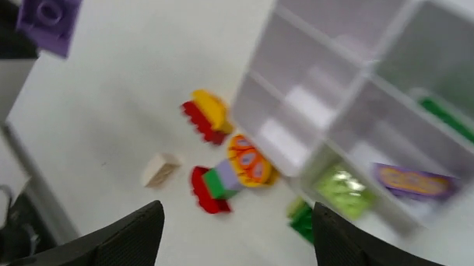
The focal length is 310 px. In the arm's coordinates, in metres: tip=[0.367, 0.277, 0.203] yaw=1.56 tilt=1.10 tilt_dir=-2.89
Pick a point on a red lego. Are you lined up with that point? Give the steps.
Red lego: at (213, 206)
Going straight down, the gripper lands at: (326, 216)
Error right in the picture ~ -0.119 m
Error up in the picture ~ 0.011 m
Picture right, in the arm's axes = (cos(yaw), sin(yaw)) = (cos(1.56), sin(1.56)) = (0.011, 1.000)
Picture up, in the arm's axes = (-sin(yaw), cos(yaw)) = (-1.000, 0.011)
Move = error right * picture right + error up * picture up = -0.119 * (0.011, 1.000) + 0.011 * (-1.000, 0.011) = (-0.012, -0.119) m
New position = tip + move = (0.367, 0.277) + (-0.012, -0.119) = (0.355, 0.158) m
Distance to move = sqrt((-0.012)**2 + (-0.119)**2) = 0.120 m
Lined up (within 0.02 m)? 0.120 >= 0.02, so no
